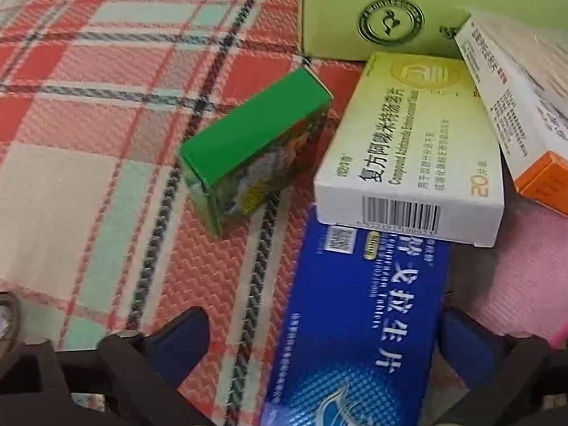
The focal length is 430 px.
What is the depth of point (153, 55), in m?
0.23
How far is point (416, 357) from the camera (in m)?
0.14
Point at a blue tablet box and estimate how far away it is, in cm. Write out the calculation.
Location: (358, 337)
Endpoints: (285, 317), (432, 352)
Span in the image = √((432 - 285)² + (352 - 317)²) = 151 px
Real span ≈ 5.4 cm
Depth = focal length · real span / span in the image = 430 · 5.4 / 151 = 15.4 cm
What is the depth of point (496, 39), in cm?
18.3
